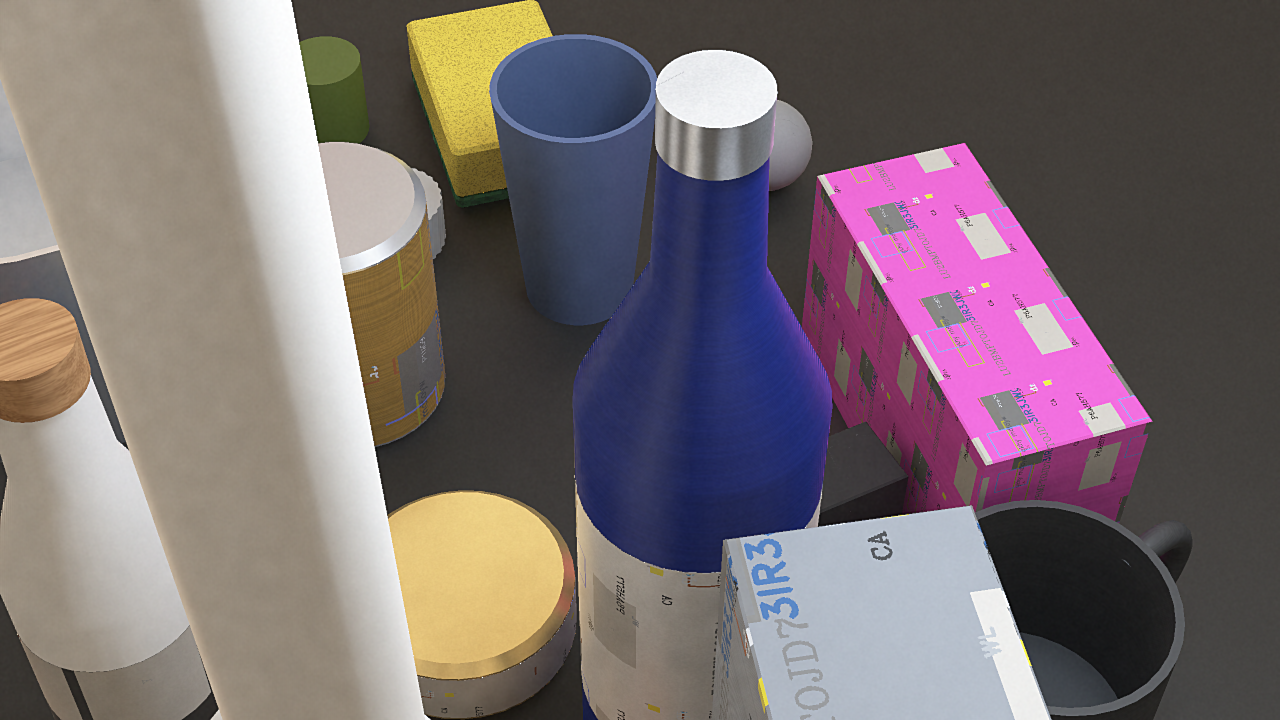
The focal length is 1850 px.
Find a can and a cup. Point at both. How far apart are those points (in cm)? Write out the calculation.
Can: at (482, 600), depth: about 67.4 cm
Cup: at (575, 178), depth: about 73.9 cm
Gap in the image plane: about 16.3 cm
Depth gap = 73.9 - 67.4 = 6.5 cm
Distance = sqrt(gap in the image plane^2 + depth gap^2) = sqrt(16.3^2 + 6.5^2) = 17.5 cm
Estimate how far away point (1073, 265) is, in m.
0.841
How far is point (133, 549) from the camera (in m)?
0.539
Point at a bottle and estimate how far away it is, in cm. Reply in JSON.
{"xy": [84, 540], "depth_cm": 52.9}
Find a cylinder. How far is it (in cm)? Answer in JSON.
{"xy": [335, 89], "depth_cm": 86.3}
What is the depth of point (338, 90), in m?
0.864
